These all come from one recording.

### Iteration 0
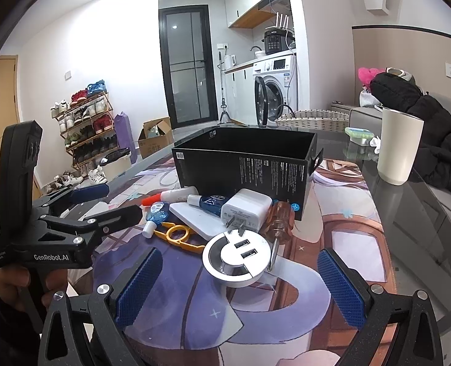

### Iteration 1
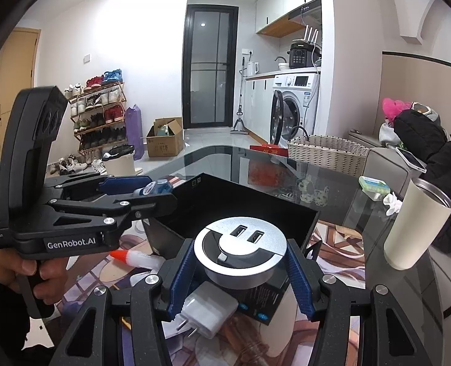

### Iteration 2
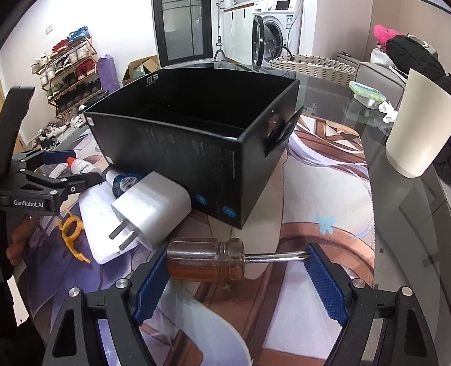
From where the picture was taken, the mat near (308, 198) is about 14.5 centimeters away.
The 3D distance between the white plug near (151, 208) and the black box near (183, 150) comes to 4.1 centimeters.
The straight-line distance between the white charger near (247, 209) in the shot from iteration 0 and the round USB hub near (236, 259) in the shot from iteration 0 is 5.1 centimeters.
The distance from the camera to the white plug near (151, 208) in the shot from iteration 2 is 11.0 centimeters.
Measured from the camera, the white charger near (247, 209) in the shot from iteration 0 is 17.8 centimeters away.
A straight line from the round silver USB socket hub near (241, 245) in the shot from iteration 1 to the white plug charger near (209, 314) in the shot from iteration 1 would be 8.2 centimeters long.
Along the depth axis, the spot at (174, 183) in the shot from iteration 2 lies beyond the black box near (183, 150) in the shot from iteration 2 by 2.7 centimeters.
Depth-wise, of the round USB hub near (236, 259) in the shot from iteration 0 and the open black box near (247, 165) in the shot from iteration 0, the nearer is the round USB hub.
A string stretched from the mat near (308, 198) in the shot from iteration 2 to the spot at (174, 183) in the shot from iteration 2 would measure 10.6 centimeters.
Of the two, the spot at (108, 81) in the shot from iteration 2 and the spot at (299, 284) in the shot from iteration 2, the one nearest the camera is the spot at (299, 284) in the shot from iteration 2.
